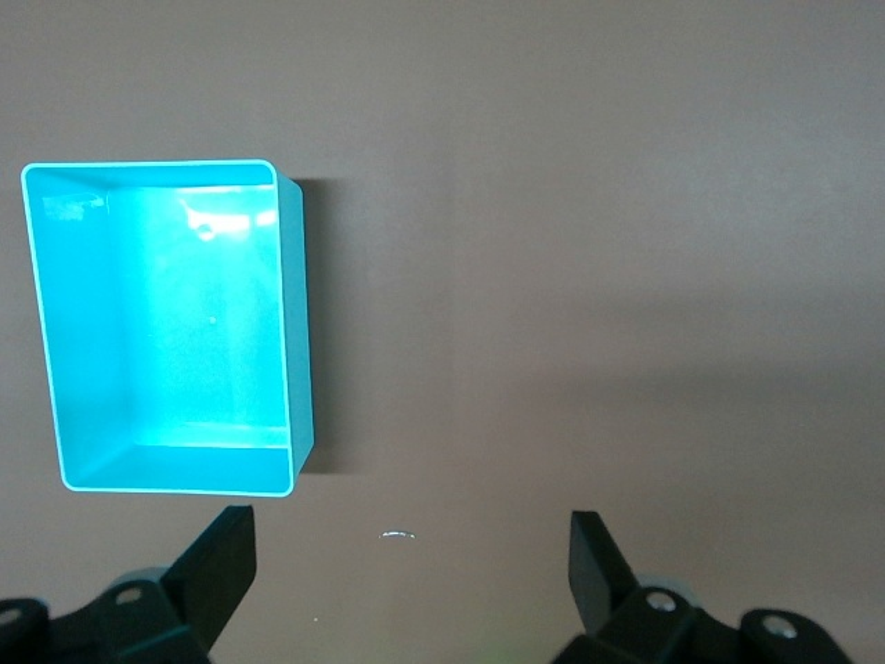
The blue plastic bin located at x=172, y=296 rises nine centimetres from the work surface.
